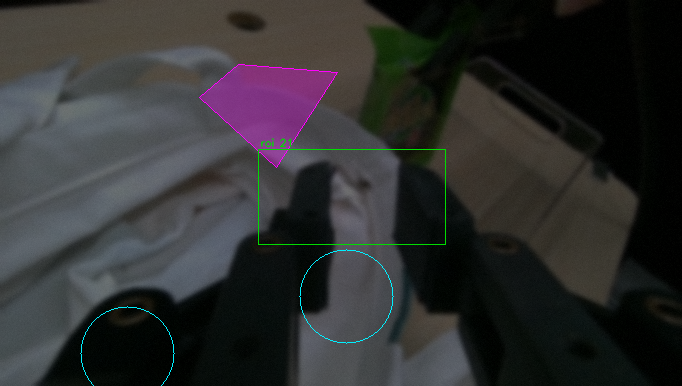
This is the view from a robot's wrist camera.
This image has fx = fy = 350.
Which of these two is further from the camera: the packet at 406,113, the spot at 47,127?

My answer is the packet at 406,113.

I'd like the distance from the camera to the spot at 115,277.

Maybe 200 mm.

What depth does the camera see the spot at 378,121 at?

Somewhere near 239 mm.

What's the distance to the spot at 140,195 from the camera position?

About 204 mm.

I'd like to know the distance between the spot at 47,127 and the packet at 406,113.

Just about 217 mm.

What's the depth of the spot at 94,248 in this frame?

It's 203 mm away.

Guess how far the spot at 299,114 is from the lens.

It's 227 mm away.

